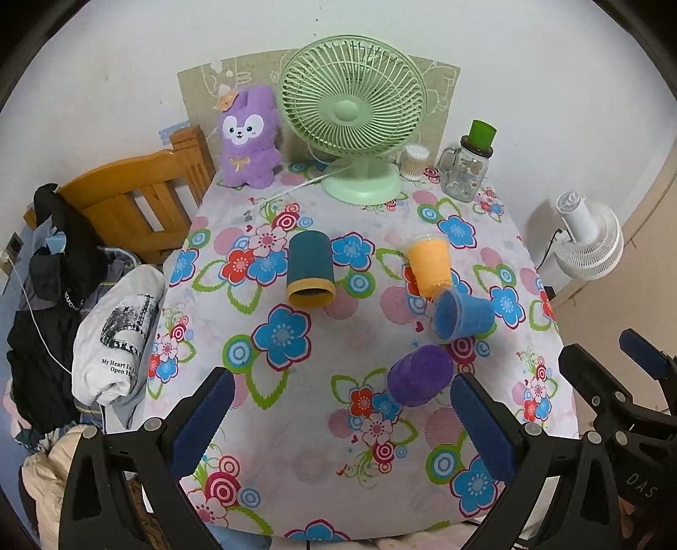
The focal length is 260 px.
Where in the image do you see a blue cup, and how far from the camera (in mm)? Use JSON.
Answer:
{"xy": [462, 315], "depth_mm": 298}

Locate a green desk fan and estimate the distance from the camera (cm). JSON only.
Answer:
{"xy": [353, 114], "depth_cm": 29.1}

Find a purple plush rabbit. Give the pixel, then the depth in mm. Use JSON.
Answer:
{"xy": [250, 135], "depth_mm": 421}

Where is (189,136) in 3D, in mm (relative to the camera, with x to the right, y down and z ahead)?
(-333, -348, 421)

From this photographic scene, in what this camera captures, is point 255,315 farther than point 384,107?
Yes

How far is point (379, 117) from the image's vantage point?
0.962 ft

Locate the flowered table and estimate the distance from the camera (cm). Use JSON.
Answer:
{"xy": [321, 427], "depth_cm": 29.6}

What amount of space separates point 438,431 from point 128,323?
2.079ft

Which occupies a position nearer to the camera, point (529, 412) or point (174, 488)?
point (174, 488)

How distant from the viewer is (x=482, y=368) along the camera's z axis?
335mm

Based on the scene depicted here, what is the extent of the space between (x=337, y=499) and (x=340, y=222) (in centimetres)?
44.4

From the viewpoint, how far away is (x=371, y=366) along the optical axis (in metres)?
0.338

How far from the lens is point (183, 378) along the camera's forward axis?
0.314 metres

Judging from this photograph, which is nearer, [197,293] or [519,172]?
[197,293]

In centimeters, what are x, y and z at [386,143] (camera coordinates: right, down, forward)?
(7.0, -23.2, 34.4)

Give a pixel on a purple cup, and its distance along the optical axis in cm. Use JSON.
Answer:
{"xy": [418, 374], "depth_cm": 25.4}

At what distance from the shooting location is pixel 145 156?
0.444m

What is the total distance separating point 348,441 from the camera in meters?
0.288

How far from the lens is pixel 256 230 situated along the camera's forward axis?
45.2cm

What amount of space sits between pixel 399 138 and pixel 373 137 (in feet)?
0.158

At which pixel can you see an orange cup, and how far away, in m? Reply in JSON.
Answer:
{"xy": [427, 265], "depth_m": 0.354}

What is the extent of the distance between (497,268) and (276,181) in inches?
19.50

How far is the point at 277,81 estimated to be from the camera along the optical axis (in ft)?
1.268
